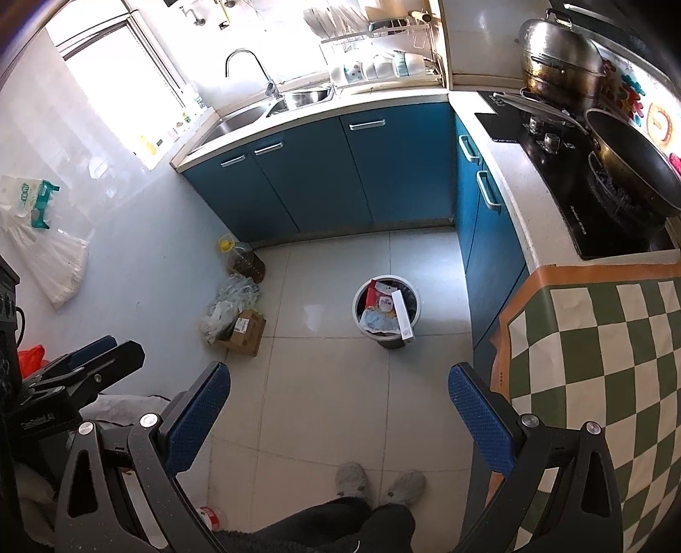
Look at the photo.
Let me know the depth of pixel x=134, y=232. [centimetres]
~83.2 centimetres
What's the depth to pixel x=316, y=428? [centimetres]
~103.2 centimetres
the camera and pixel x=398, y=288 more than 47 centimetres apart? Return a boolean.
True
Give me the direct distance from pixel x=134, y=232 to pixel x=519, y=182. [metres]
~1.283 metres
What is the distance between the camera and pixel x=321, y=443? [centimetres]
~99.2 centimetres
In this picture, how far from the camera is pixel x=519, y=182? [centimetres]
~40.0 centimetres
